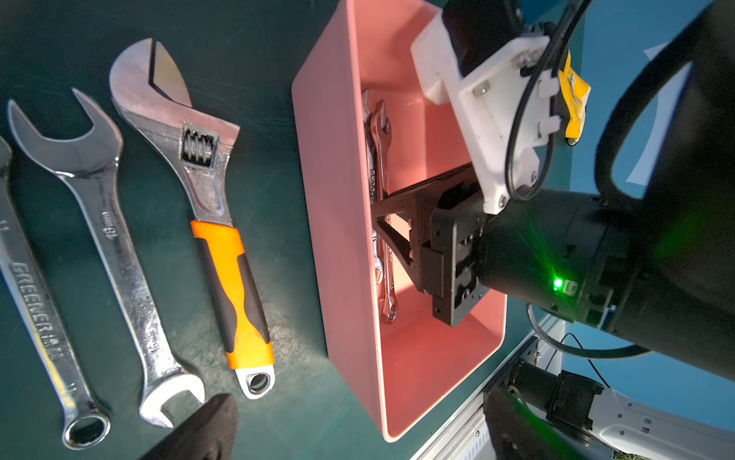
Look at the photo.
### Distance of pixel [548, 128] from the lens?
11.8 centimetres

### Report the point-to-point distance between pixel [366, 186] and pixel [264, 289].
11.1 centimetres

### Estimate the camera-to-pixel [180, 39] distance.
13.6 centimetres

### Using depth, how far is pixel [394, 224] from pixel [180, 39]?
18.2 centimetres

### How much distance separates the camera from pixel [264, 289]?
18.4 centimetres

